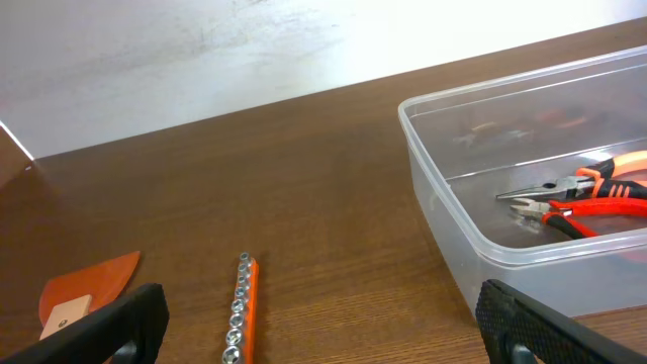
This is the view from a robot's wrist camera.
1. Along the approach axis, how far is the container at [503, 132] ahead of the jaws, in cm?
23.9 cm from the fingertips.
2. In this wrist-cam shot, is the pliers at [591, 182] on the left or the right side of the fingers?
The pliers at [591, 182]? right.
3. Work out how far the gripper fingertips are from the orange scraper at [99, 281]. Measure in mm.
About 339 mm from the orange scraper at [99, 281].
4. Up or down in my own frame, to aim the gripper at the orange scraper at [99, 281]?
Move the gripper down.
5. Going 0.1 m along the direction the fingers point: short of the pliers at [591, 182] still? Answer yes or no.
yes
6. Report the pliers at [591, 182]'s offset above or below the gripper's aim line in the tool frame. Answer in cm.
The up/down offset of the pliers at [591, 182] from the tool axis, in the tool frame, is 5.4 cm down.
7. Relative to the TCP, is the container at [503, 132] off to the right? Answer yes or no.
yes
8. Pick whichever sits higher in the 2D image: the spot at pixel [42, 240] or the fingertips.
In the 2D image, the spot at pixel [42, 240] appears higher than the fingertips.
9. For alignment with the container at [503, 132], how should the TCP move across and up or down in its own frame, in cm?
Move 17.7 cm to the right and 2.5 cm down.
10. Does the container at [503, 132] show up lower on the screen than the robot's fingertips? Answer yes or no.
No.
